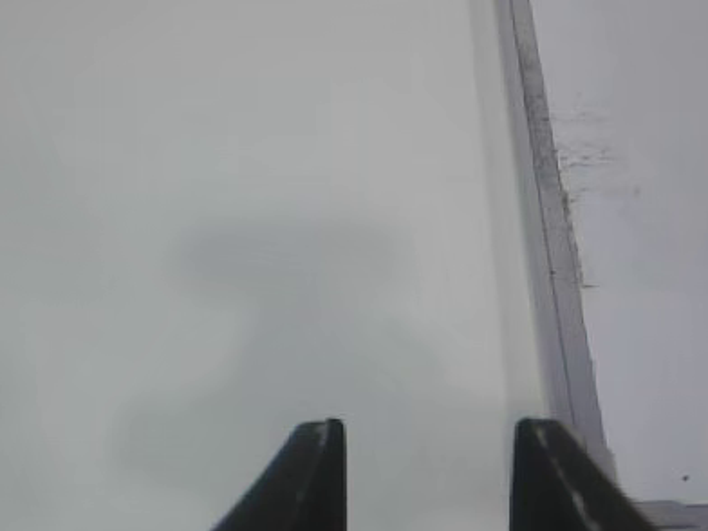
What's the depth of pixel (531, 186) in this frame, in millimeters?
roughly 405 mm
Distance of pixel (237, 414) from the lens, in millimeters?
roughly 354 mm
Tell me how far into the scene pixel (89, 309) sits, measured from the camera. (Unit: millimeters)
roughly 395 mm
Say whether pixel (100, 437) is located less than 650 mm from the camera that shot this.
yes
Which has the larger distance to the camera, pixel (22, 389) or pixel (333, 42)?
pixel (333, 42)
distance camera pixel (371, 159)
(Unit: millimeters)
roughly 431 mm
